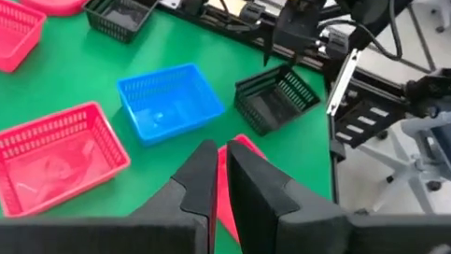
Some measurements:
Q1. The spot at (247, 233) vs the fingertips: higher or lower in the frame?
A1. lower

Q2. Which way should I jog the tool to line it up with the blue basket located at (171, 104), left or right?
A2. left

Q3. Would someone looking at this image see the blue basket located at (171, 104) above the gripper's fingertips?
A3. yes

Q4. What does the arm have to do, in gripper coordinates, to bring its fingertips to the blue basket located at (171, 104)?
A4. left 53 millimetres; down 141 millimetres; forward 417 millimetres

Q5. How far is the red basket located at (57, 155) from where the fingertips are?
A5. 392 millimetres

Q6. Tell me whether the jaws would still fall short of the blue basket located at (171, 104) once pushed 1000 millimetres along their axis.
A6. no

